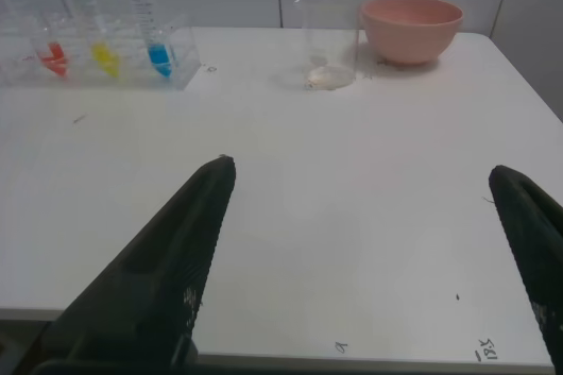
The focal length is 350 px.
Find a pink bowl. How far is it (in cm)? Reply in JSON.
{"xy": [410, 41], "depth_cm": 47.1}
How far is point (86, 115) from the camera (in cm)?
41.6
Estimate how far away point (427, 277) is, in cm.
25.4
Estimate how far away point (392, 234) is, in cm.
28.5
